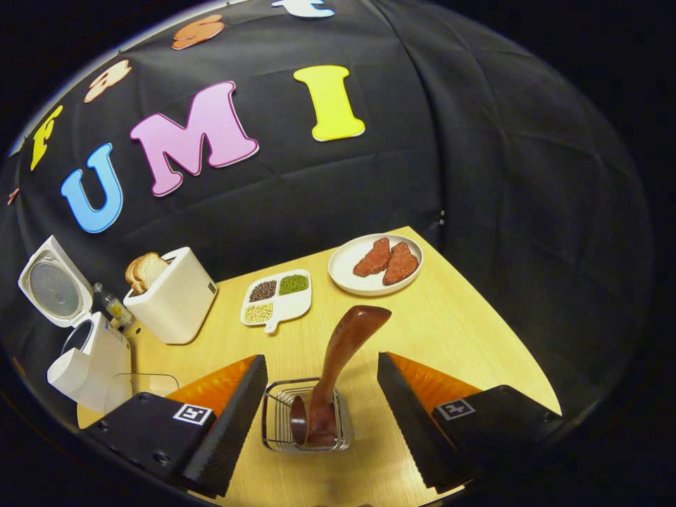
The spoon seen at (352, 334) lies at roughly 12.6 cm from the camera.
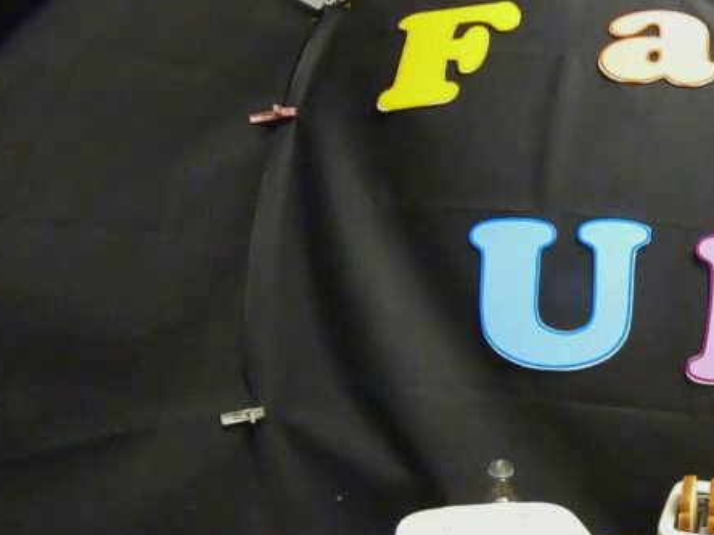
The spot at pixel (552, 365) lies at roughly 87.2 cm from the camera.
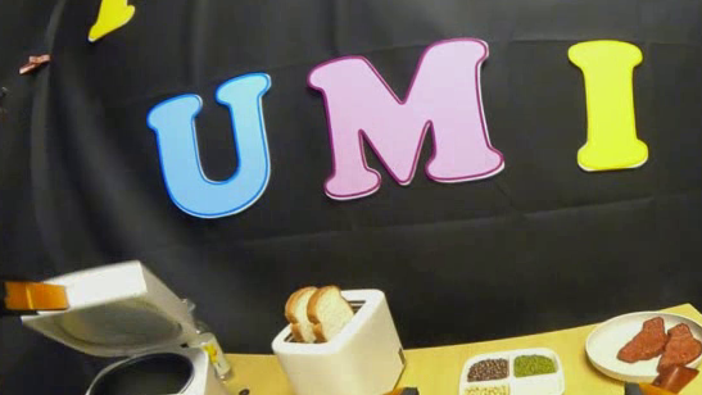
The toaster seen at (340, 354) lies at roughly 51.6 cm from the camera.
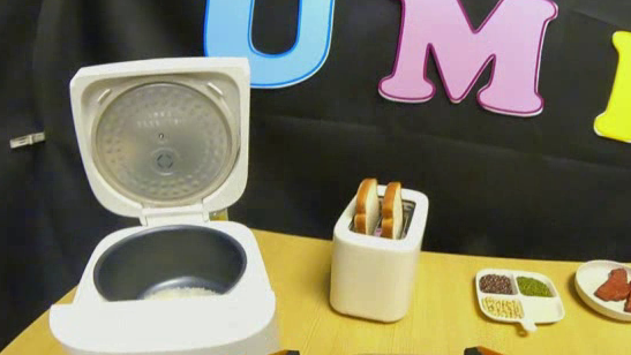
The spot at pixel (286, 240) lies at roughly 79.0 cm from the camera.
